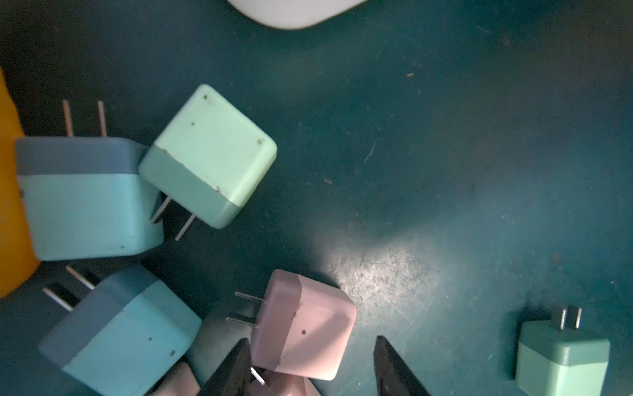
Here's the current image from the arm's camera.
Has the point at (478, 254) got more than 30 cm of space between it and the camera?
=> No.
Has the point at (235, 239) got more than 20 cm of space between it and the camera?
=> No.
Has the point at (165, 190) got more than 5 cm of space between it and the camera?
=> Yes.
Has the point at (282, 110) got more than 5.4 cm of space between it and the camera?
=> Yes.
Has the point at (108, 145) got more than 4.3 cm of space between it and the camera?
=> Yes.
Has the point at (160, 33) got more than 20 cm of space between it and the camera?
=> No.
